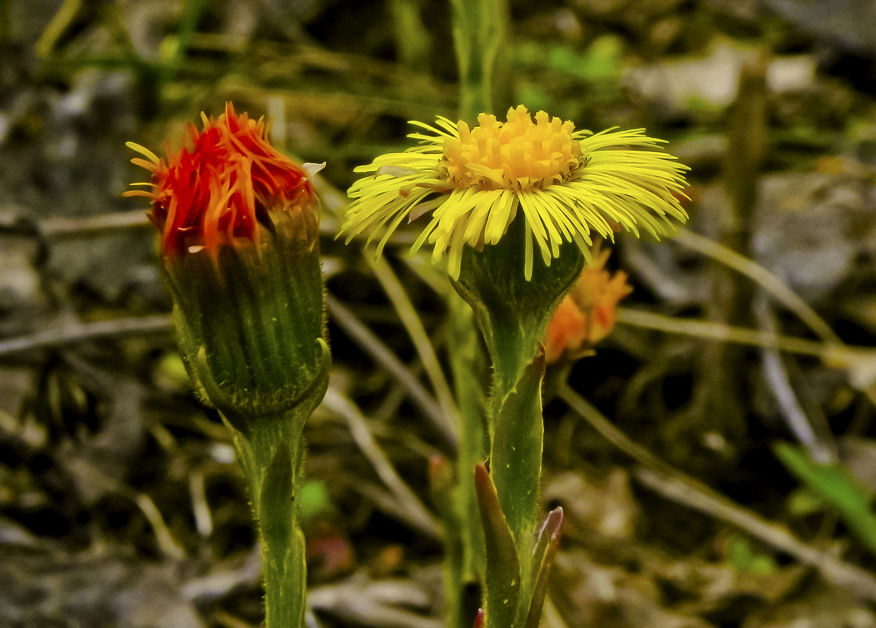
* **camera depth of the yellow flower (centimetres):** 9
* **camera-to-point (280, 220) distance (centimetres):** 9
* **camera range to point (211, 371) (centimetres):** 9
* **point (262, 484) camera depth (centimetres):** 10
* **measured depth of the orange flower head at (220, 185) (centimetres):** 9
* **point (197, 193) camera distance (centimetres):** 9
